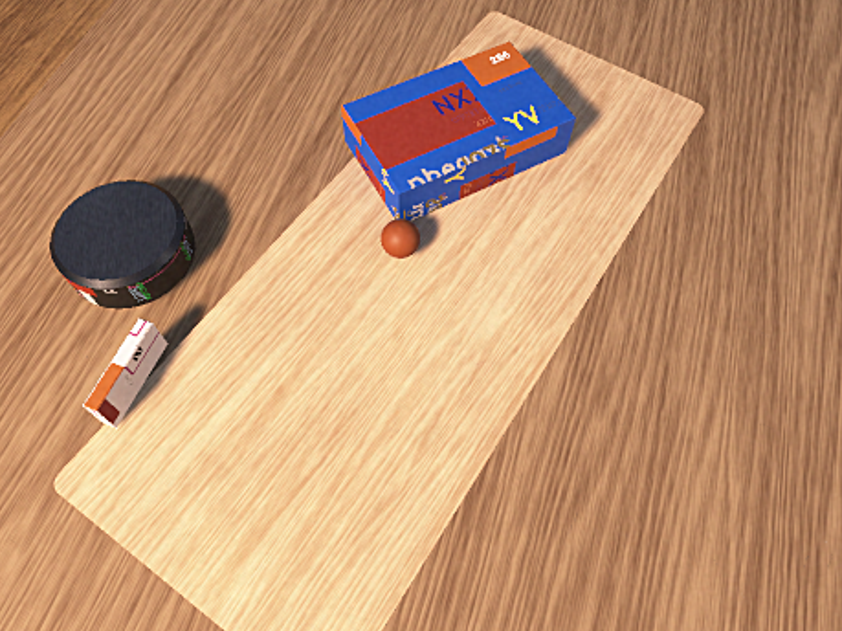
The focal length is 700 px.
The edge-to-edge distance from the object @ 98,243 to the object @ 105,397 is 0.026 metres.
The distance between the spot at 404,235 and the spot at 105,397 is 0.204 metres.
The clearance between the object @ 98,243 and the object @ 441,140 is 0.130 metres.
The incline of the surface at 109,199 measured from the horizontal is 0°.
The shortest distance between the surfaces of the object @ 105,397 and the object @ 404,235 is 0.152 metres.
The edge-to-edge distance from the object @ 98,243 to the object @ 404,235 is 0.128 metres.
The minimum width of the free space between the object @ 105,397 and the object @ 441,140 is 0.174 metres.
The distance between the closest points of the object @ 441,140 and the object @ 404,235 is 0.005 metres.
